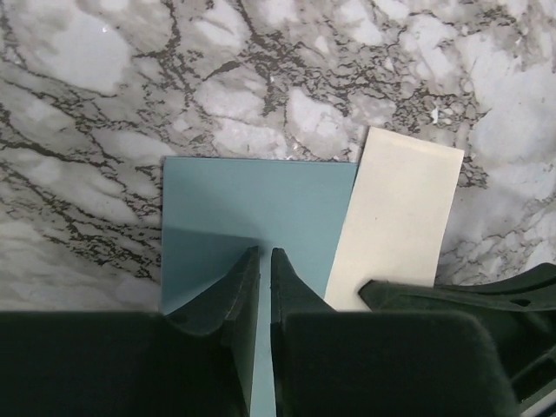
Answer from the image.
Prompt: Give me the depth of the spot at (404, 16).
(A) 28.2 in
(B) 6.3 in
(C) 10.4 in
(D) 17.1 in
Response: (B)

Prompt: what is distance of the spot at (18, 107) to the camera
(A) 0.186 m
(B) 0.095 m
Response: (B)

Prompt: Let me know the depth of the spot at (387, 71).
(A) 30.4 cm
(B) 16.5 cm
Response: (B)

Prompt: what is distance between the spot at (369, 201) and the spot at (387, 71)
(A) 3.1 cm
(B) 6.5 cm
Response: (B)

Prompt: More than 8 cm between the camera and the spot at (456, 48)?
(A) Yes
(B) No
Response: (A)

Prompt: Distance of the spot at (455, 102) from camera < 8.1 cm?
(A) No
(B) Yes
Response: (A)

